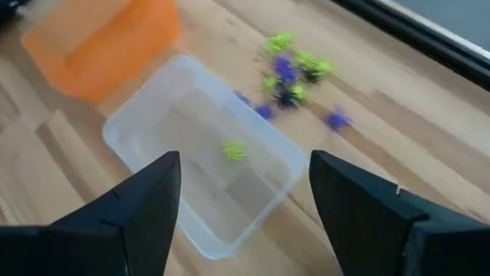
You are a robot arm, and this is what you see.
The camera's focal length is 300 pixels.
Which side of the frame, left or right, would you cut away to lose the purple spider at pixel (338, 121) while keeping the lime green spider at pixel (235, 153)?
right
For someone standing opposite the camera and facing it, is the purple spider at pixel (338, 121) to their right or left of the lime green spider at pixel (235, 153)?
left
